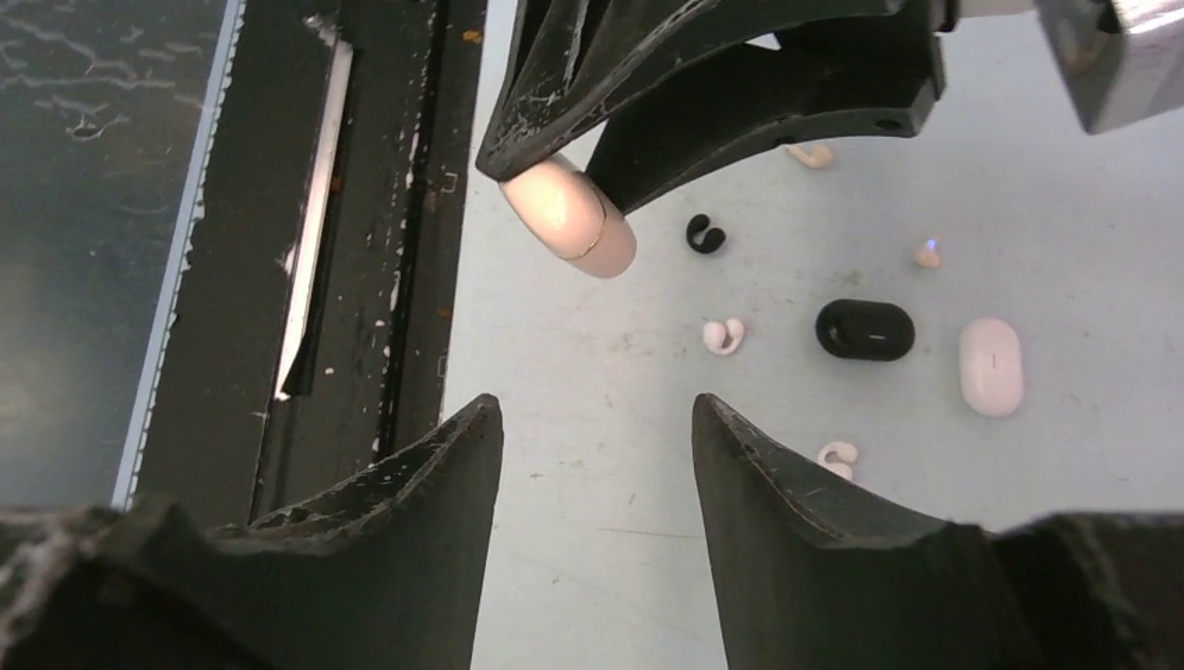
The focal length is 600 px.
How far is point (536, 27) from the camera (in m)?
0.180
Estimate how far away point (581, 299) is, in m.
0.379
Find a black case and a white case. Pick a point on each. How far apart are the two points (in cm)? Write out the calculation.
Black case: at (864, 330), depth: about 37.9 cm
White case: at (993, 366), depth: about 39.0 cm
Offset across the image: about 9.3 cm
Depth offset = 39.0 - 37.9 = 1.1 cm
Straight-line distance = sqrt(offset across the image^2 + depth offset^2) = sqrt(9.3^2 + 1.1^2) = 9.4 cm
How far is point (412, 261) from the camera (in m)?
0.371
